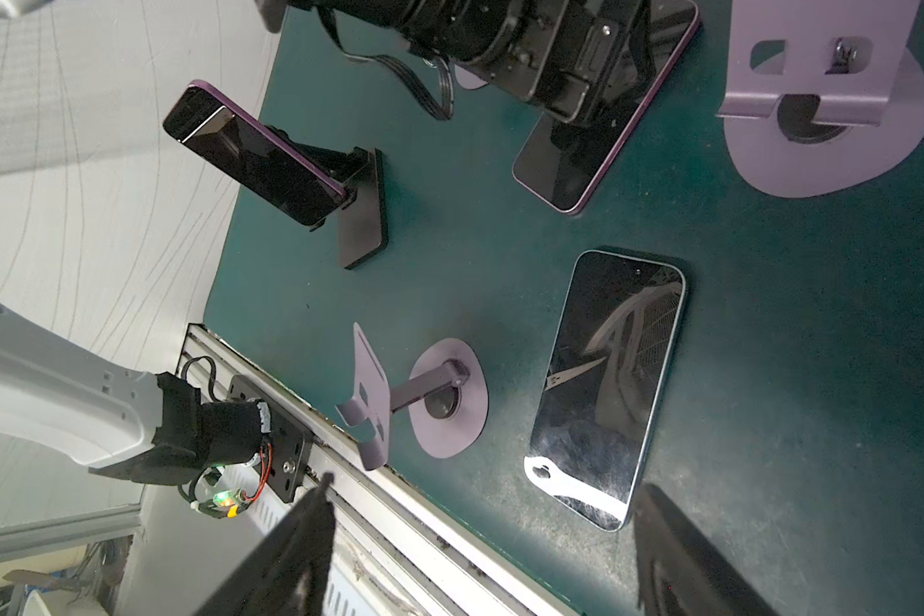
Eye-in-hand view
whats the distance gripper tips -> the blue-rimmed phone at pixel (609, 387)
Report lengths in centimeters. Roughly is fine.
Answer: 18
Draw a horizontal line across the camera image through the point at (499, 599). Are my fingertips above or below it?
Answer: above
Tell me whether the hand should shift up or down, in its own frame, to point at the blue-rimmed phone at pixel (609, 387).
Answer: down
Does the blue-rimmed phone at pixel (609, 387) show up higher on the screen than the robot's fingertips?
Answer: yes
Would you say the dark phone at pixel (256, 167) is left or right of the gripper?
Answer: left
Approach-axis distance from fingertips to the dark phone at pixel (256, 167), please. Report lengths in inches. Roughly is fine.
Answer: 13
